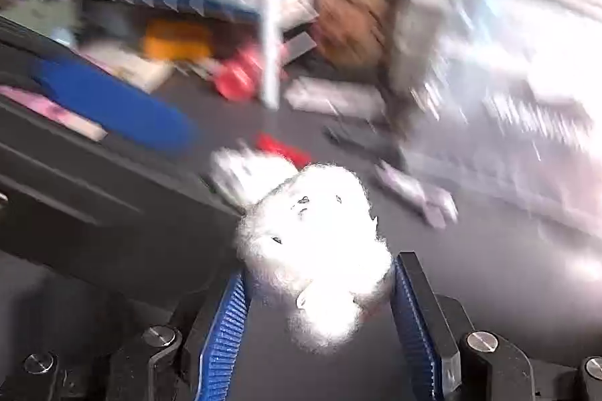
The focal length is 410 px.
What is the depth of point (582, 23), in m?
0.256
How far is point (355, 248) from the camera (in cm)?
11.3
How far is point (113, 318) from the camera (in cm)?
19.4
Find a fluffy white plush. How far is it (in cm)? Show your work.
Location: (317, 261)
Edges: (270, 193), (365, 313)
Size in the image = √((365 - 270)² + (313 - 193)²) = 153 px
Actual size ≈ 4.4 cm
Distance from the camera = focal length · actual size / size in the image = 410 · 4.4 / 153 = 11.8 cm
